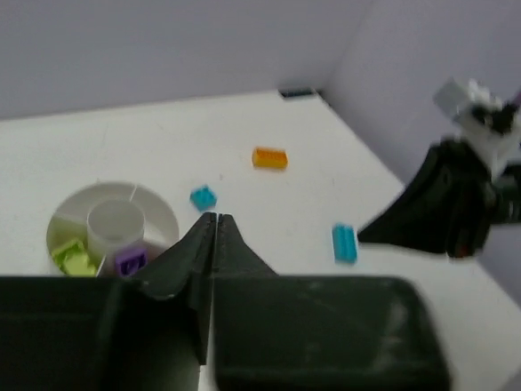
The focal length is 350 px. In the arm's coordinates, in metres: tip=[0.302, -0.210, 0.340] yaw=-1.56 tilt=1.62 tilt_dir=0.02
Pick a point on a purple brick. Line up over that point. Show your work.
Purple brick: pixel (131, 259)
Where the gripper would land: (144, 388)
Gap right in the picture ≈ -0.040 m
Gap up in the picture ≈ 0.100 m
Picture right, in the arm's axes = (cos(yaw), sin(yaw)) = (cos(-1.56), sin(-1.56)) = (0.011, -1.000)
Picture up, in the arm's axes = (-sin(yaw), cos(yaw)) = (1.000, 0.011)
Move = gap right * picture right + gap up * picture up = -0.040 * (0.011, -1.000) + 0.100 * (1.000, 0.011) = (0.100, 0.041) m
Goal = tip + move = (0.302, -0.210) + (0.100, 0.041) = (0.402, -0.169) m
Distance to move = sqrt(0.100^2 + 0.041^2) = 0.108 m
Lined up before moving (within 0.02 m)? 0.108 >= 0.02, so no
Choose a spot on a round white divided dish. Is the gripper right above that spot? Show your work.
Round white divided dish: pixel (113, 217)
Where the gripper would land: (144, 388)
Gap right in the picture ≈ -0.070 m
Gap up in the picture ≈ 0.153 m
Picture right, in the arm's axes = (cos(yaw), sin(yaw)) = (cos(-1.56), sin(-1.56)) = (0.011, -1.000)
Picture up, in the arm's axes = (-sin(yaw), cos(yaw)) = (1.000, 0.011)
Move = gap right * picture right + gap up * picture up = -0.070 * (0.011, -1.000) + 0.153 * (1.000, 0.011) = (0.152, 0.072) m
Goal = tip + move = (0.302, -0.210) + (0.152, 0.072) = (0.454, -0.138) m
Distance to move = sqrt(0.152^2 + 0.072^2) = 0.168 m
Lined up (within 0.02 m)? 0.168 >= 0.02, so no
